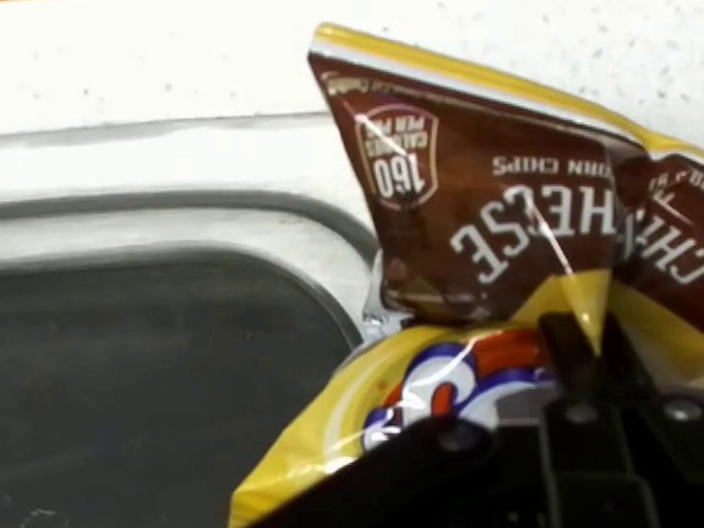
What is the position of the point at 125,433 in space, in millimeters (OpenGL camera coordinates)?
(-107, -81, -435)

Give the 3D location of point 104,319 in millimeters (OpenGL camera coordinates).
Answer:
(-114, -26, -424)

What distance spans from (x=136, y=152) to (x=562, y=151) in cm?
15.4

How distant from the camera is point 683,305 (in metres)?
0.17

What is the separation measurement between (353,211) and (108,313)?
0.638ft

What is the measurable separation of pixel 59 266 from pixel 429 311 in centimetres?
15.8

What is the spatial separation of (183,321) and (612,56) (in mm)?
240

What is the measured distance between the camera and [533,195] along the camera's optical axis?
16.1 centimetres

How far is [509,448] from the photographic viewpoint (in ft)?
0.40

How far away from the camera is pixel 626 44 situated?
0.25m

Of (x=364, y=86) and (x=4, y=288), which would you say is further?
(x=4, y=288)

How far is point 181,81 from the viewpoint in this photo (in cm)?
27.2

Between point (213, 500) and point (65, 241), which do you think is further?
point (213, 500)

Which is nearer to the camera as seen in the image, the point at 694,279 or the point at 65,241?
the point at 694,279

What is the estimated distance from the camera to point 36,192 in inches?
10.96

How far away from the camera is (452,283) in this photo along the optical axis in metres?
0.17

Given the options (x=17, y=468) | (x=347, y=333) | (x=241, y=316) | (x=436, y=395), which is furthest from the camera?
(x=17, y=468)

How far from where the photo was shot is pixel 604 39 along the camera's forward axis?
0.834 feet

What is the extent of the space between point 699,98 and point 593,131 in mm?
115

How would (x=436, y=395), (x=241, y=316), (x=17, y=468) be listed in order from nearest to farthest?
1. (x=436, y=395)
2. (x=241, y=316)
3. (x=17, y=468)

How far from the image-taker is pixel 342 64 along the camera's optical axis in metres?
0.16

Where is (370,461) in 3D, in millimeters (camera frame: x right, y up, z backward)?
(3, -26, -116)
